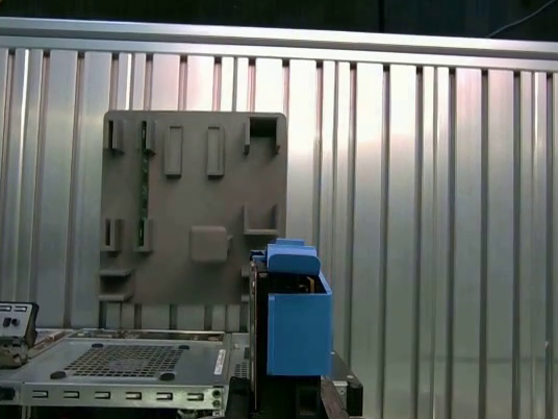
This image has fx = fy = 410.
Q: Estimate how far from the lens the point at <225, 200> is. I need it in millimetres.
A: About 458 millimetres.
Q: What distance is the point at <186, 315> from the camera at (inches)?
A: About 17.9 inches.
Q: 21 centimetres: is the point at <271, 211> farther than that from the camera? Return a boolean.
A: True
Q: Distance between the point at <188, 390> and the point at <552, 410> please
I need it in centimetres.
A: About 44.4 centimetres.
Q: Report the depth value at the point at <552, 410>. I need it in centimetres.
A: About 48.5 centimetres.
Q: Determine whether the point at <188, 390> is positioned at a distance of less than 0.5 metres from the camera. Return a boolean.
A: True
